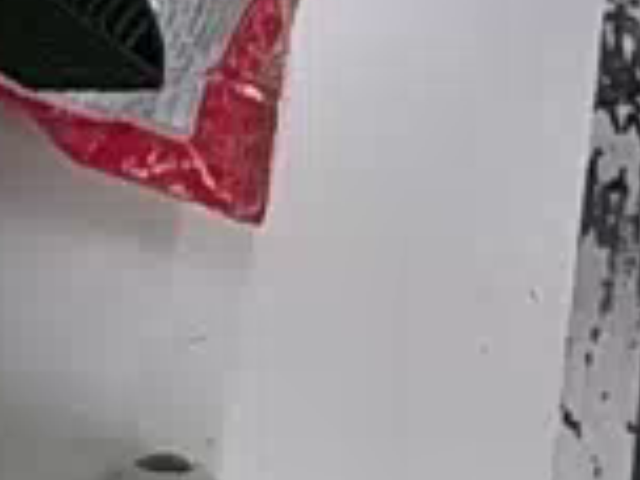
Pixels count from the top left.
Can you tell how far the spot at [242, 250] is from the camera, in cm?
33.0 centimeters
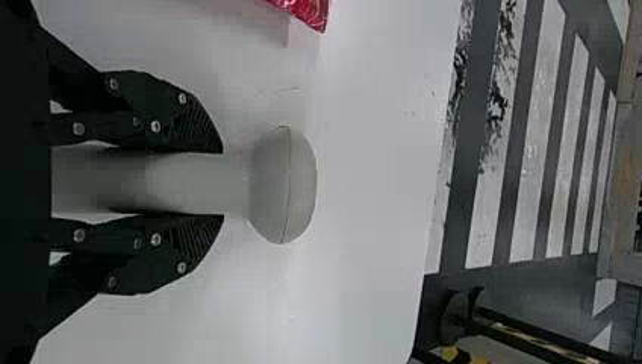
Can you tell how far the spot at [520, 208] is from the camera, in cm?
261.7 centimeters
